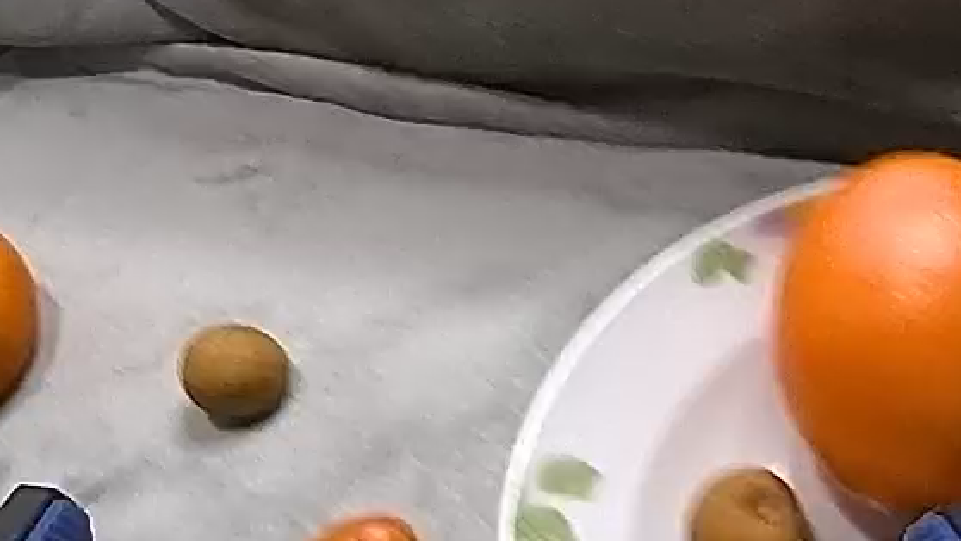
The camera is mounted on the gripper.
Prompt: Pushing the brown fruit near (235, 371) from its right side in the image, would it travel toward the edge or the middle of the photo?
Response: the edge

Prompt: Which side edge of the image, left or right, would the brown fruit near (235, 371) reach if pushed sideways along the longest route out?
Response: right

